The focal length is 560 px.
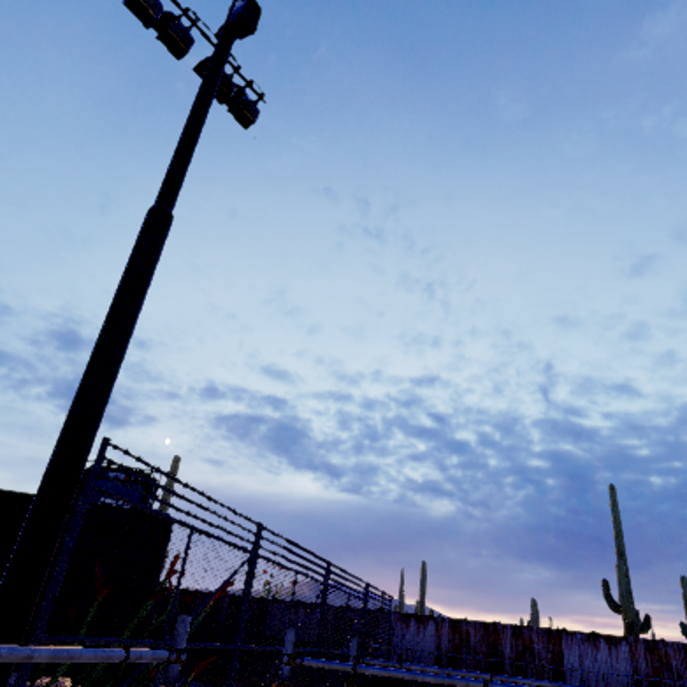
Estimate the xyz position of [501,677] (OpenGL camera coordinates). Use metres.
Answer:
(1.07, -2.18, -4.07)

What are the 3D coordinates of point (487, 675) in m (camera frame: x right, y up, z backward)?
(0.98, -2.18, -4.10)

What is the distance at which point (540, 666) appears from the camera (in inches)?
746

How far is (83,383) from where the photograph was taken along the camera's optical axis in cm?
607

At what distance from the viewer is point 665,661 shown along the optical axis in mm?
18200

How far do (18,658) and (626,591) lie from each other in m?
32.3

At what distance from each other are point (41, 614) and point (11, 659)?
379cm

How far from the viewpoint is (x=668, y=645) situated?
18.3 meters

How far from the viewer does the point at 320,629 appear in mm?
11638

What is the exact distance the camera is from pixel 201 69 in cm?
1003

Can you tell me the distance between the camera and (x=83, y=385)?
6058mm

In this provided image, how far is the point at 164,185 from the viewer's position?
7.29m

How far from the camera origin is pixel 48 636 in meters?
4.73

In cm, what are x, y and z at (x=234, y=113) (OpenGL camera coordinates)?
(-201, 438, -999)
